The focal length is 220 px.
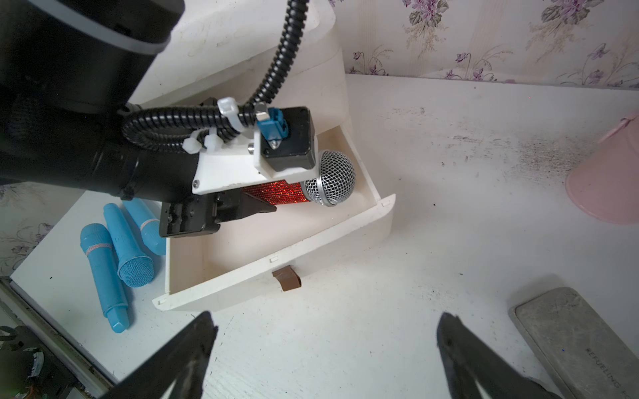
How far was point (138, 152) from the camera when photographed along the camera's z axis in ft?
0.468

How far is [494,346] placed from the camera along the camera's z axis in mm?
269

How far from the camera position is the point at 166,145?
14.5 centimetres

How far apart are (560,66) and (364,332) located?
584mm

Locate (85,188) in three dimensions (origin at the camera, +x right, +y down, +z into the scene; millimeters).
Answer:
(-143, -6, 135)

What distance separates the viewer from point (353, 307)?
32.0 centimetres

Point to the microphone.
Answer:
(311, 188)

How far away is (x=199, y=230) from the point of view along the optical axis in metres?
0.172

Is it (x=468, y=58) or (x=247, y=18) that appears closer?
(x=247, y=18)

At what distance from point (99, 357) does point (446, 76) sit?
84.6cm

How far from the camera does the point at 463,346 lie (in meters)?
0.075

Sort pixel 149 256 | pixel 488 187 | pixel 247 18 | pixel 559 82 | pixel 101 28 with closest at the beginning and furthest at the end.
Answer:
1. pixel 101 28
2. pixel 247 18
3. pixel 488 187
4. pixel 149 256
5. pixel 559 82

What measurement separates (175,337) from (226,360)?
12.27 inches

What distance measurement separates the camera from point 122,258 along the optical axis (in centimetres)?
39.0

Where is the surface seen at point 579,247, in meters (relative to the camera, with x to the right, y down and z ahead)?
(0.344, 0.062, 0.298)

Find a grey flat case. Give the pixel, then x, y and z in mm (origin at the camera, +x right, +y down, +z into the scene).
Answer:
(570, 334), at (263, 135, 236)

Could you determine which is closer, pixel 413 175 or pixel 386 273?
pixel 386 273

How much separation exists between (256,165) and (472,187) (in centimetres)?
36.7

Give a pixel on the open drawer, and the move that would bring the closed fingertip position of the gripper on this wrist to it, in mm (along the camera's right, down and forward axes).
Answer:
(242, 280), offset (-82, 28, 135)

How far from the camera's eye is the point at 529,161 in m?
0.367
